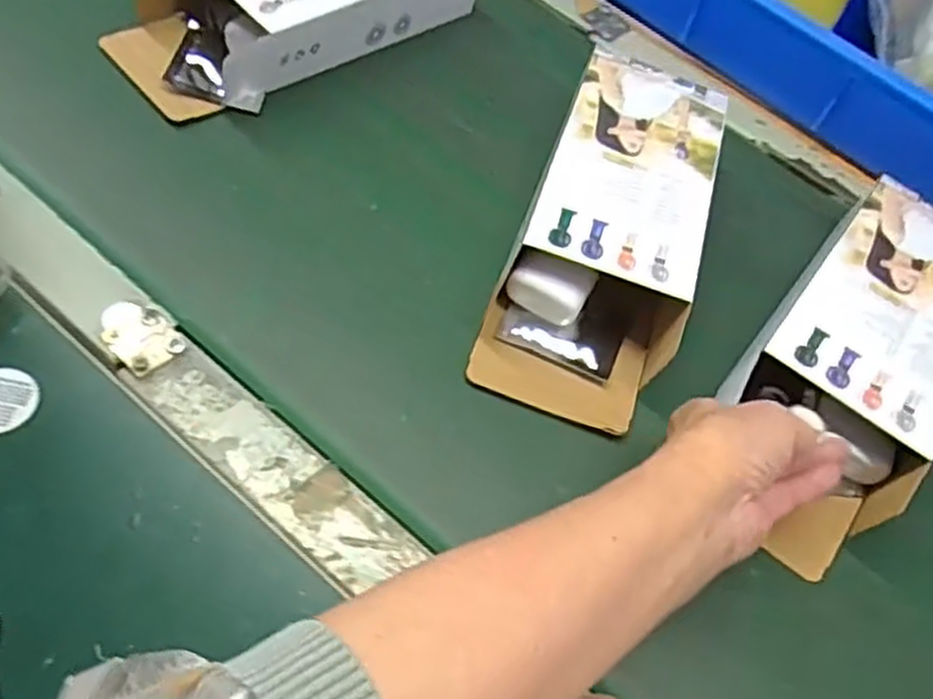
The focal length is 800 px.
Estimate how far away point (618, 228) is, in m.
0.46
